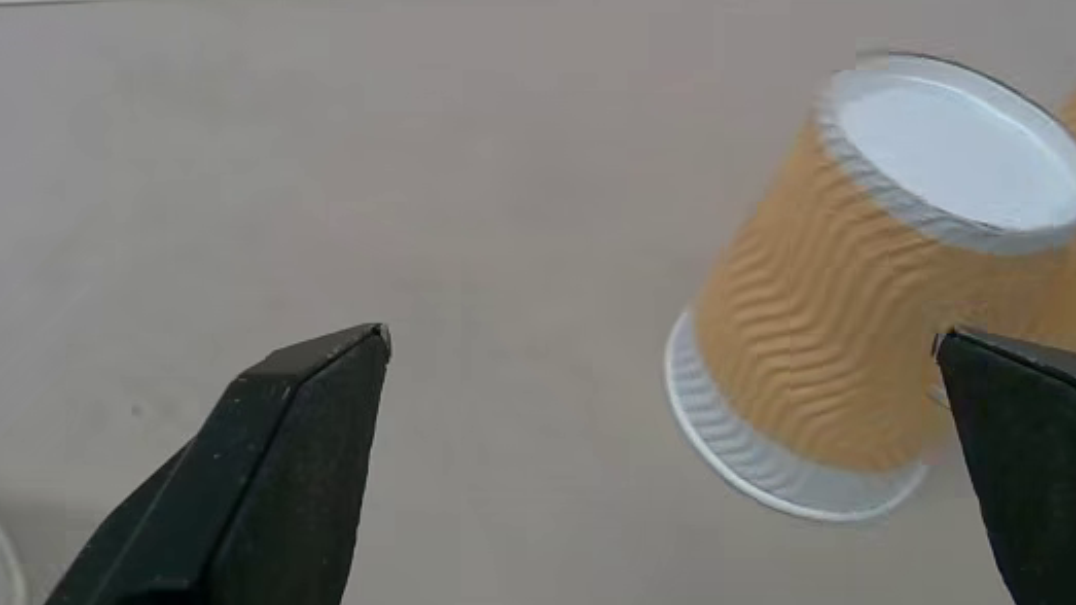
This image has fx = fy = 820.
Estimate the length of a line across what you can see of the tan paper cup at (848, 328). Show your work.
True size ≈ 10.4 cm
Endpoints: (745, 493), (1000, 87)
Apparent size = √((1000 − 745)² + (493 − 87)²) = 479 px
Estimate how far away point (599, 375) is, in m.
0.208
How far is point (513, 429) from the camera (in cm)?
19.3
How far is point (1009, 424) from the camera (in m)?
0.087
